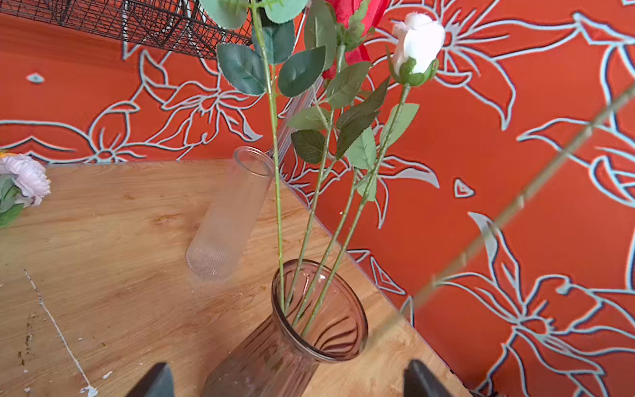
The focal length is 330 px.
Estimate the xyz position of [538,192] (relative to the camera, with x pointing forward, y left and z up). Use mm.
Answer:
(620, -385, 10)

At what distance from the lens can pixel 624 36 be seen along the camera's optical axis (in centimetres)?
53.4

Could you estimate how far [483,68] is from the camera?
2.118ft

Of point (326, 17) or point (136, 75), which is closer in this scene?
point (326, 17)

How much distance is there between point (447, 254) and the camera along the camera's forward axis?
72.5 cm

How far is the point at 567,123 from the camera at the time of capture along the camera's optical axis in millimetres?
585

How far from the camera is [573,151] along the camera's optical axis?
58.1 cm

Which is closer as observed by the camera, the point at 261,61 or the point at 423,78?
the point at 261,61

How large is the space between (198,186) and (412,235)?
0.484m

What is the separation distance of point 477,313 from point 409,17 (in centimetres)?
59.2

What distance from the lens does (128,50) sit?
51.1cm

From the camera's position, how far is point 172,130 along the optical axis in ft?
2.199

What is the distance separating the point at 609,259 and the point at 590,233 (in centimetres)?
4.4

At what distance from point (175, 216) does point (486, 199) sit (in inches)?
23.24

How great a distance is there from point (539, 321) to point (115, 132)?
85.0 centimetres

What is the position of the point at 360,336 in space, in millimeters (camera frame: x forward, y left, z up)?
(296, -36, -113)

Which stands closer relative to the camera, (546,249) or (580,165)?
(580,165)

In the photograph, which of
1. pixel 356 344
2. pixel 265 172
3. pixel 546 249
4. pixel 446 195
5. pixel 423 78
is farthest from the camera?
pixel 446 195

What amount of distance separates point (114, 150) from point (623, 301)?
2.991 feet

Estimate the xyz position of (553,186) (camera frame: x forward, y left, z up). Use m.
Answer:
(0.607, -0.402, 0.020)

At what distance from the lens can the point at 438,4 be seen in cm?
67.9

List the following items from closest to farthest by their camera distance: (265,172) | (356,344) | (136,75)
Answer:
(356,344) < (265,172) < (136,75)

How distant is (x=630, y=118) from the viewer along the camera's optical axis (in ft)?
1.780
